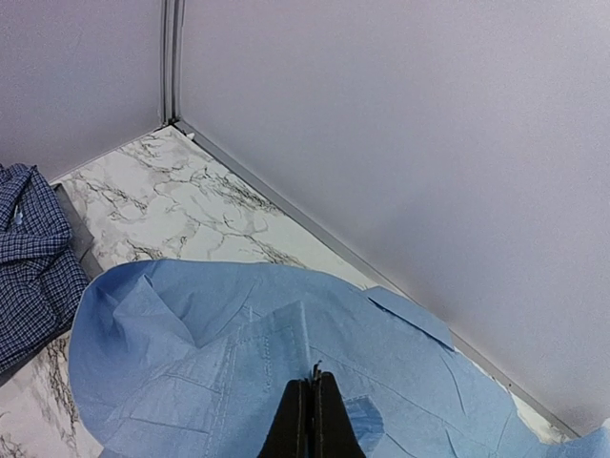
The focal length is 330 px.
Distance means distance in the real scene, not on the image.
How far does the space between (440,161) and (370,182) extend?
0.342 ft

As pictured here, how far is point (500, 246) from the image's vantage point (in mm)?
332

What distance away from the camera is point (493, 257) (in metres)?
0.344

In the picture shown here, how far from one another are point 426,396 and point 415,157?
287mm

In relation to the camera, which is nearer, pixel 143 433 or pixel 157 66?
pixel 143 433

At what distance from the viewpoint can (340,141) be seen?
0.415 m

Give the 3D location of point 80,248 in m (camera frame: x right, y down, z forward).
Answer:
(-0.278, 0.028, 0.358)

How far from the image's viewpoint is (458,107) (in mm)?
294

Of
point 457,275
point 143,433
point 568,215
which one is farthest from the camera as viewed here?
point 457,275

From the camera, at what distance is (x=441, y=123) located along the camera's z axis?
12.43 inches

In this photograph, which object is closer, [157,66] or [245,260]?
[245,260]

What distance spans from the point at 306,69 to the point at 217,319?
324 mm

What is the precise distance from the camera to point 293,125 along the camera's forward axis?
17.96 inches

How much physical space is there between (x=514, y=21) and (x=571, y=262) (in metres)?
0.258

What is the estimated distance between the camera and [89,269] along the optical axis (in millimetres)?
353

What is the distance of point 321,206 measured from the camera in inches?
19.62

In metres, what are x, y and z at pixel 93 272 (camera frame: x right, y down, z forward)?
(-0.255, 0.057, 0.355)
